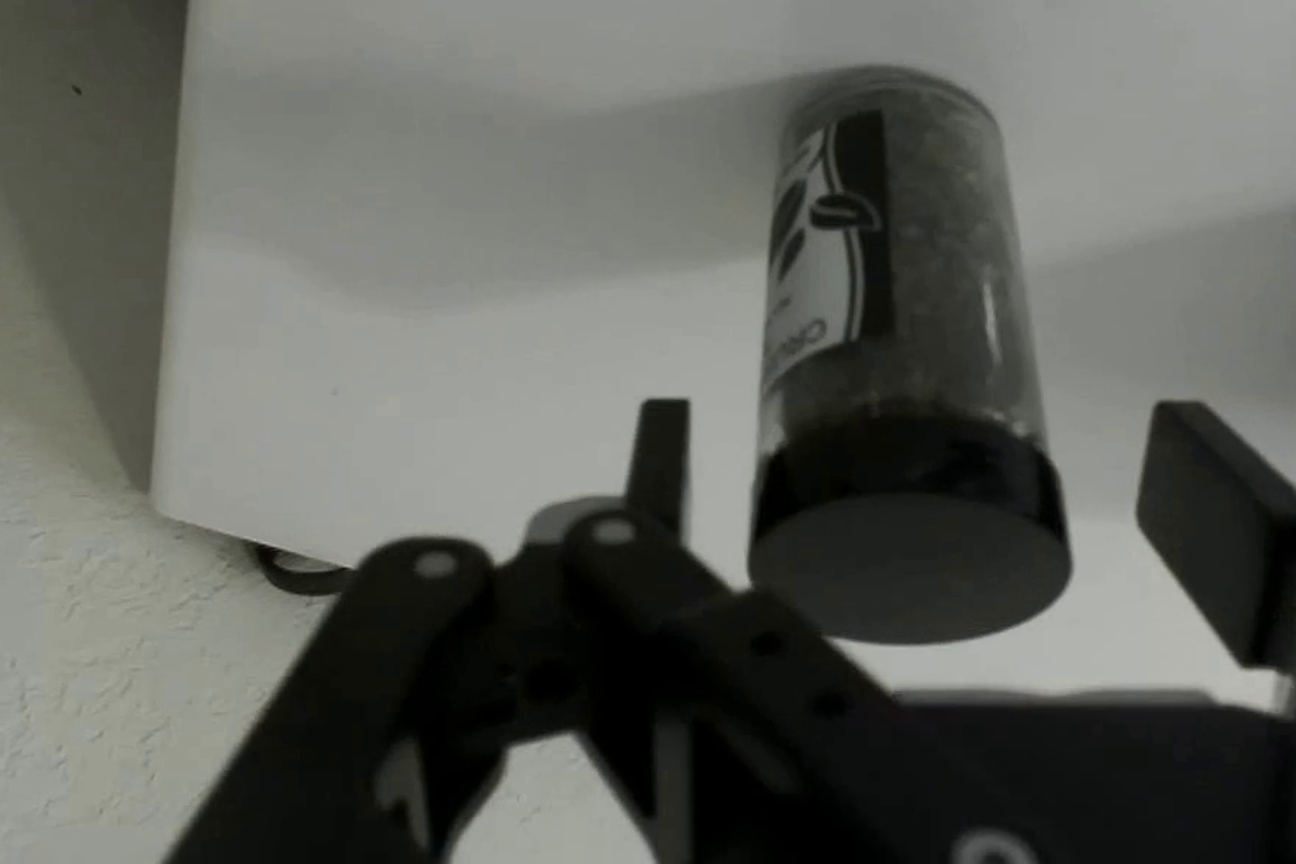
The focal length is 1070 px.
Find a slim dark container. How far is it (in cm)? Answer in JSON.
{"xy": [908, 360], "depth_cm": 14.8}
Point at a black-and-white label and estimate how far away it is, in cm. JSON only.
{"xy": [845, 251], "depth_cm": 16.4}
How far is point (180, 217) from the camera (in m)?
0.239
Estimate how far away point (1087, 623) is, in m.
0.346
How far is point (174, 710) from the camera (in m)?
0.332
